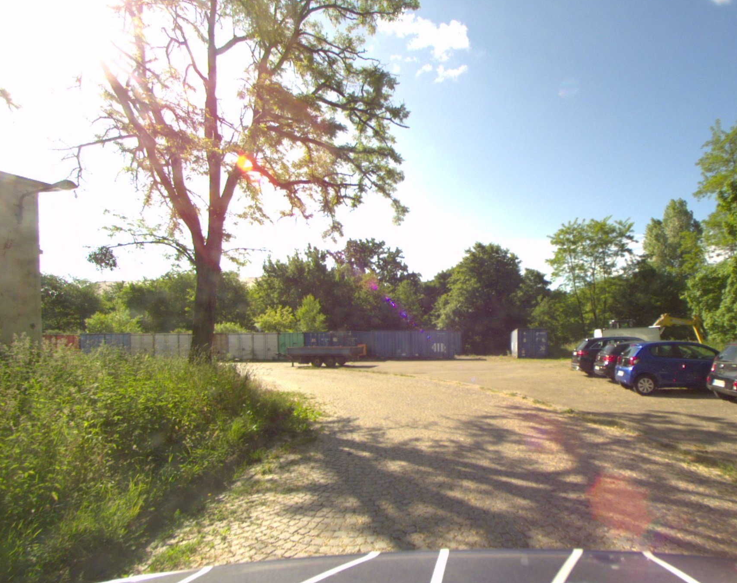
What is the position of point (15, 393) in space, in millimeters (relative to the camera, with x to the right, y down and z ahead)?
(-4030, 1258, 5401)

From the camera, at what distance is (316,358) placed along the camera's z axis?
27.9 metres

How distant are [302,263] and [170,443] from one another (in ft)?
168

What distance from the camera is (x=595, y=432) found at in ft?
20.9

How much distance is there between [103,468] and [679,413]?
390 inches

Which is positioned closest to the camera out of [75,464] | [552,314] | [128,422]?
[75,464]

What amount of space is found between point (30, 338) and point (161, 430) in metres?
9.32

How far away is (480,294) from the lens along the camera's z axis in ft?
146

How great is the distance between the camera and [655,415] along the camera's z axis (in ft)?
23.8

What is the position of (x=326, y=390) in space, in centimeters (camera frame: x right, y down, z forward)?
(-140, 356, 1435)

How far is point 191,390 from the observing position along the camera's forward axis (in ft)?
23.2

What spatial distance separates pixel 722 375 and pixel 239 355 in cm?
3675

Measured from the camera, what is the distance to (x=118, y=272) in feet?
37.5

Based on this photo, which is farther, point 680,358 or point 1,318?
point 1,318

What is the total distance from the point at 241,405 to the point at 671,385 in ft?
33.9

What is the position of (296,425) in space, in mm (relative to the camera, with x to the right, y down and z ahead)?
(-1459, 2816, 8440)

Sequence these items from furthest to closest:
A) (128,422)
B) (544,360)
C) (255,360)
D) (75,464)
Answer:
(255,360) > (544,360) > (128,422) > (75,464)

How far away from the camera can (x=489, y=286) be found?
47.4 metres

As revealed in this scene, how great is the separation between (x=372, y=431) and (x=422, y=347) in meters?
27.0

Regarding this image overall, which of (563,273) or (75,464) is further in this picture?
(563,273)

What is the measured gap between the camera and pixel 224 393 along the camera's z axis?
24.4ft

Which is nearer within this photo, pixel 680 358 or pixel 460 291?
pixel 680 358

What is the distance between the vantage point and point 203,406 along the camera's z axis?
253 inches
